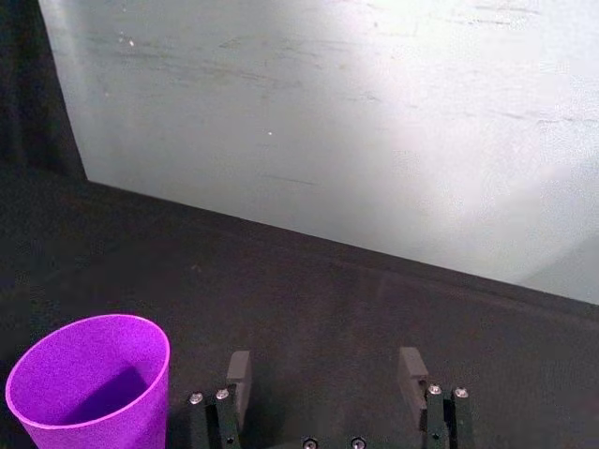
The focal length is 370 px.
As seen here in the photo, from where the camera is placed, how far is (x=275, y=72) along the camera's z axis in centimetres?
67.8

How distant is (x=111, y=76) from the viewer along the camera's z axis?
0.801 meters

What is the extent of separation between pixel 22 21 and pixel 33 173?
14.93 inches

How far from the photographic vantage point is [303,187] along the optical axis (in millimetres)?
759

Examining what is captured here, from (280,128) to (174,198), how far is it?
33.4cm

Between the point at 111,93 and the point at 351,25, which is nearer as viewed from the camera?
the point at 351,25

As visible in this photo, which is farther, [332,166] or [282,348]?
[332,166]

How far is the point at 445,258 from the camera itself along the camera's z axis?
72.6cm

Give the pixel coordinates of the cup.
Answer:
(91, 382)

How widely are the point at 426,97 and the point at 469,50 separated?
9.1 centimetres

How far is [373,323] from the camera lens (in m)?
0.326

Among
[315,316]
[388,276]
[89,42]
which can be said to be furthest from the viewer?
[89,42]

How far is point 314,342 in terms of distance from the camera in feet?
0.990

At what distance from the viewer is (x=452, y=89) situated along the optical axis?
596mm

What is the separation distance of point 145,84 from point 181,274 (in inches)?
22.76

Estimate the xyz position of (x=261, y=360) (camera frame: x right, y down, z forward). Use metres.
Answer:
(-0.029, 0.104, 0.281)

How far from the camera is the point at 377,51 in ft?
1.997

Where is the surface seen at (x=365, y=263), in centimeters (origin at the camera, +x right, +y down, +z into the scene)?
(7.2, 4.3, 40.3)
